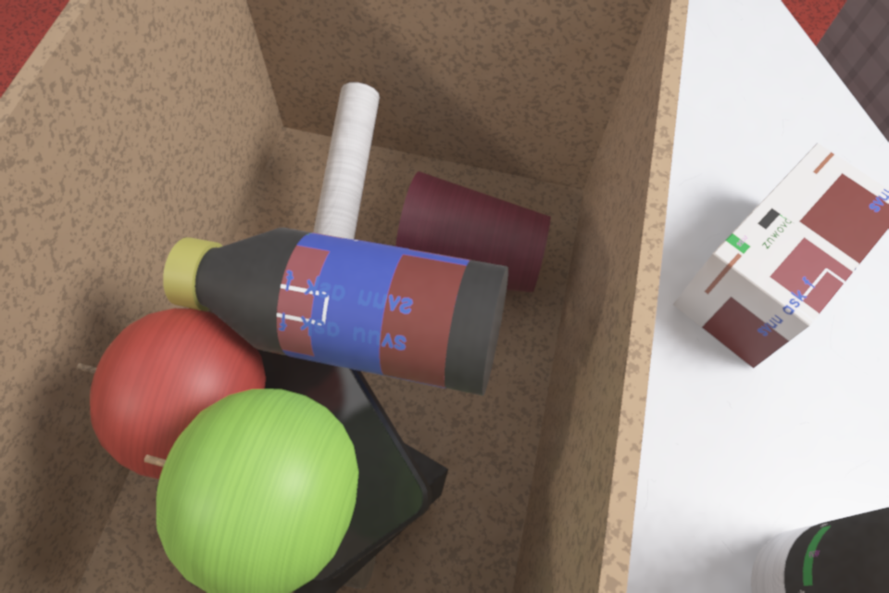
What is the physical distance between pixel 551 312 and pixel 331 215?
0.553 ft

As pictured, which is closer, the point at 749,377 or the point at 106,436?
the point at 106,436

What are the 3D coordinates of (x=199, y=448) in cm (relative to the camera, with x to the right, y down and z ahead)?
(-7.9, 4.9, 21.0)

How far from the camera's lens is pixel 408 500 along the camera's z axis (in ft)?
0.913

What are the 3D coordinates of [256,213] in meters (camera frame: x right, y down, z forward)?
(-0.141, -0.062, 0.491)

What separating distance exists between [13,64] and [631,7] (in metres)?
1.688

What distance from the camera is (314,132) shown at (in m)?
0.524

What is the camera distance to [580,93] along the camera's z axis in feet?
1.383

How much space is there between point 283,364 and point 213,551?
0.118 meters

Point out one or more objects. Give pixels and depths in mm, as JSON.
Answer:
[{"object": "bottle", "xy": [349, 303], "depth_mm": 246}]

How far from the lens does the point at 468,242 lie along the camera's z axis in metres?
0.408

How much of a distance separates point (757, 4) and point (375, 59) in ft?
1.295

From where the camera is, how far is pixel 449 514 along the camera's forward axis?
1.311ft

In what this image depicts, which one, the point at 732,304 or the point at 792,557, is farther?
the point at 732,304

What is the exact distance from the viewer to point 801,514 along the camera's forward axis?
1.337ft

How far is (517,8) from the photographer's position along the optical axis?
377mm

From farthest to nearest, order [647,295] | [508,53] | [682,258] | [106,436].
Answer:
1. [682,258]
2. [508,53]
3. [106,436]
4. [647,295]

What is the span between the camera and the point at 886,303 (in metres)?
0.474
